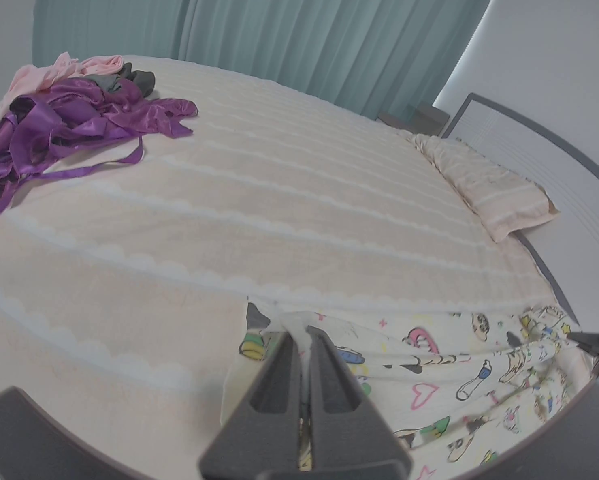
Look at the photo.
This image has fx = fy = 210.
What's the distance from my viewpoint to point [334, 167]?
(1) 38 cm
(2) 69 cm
(1) 38 cm
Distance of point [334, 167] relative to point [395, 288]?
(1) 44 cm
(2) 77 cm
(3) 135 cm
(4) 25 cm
(4) 25 cm
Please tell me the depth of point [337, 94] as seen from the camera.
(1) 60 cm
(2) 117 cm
(2) 117 cm
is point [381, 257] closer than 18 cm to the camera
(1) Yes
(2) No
(2) No
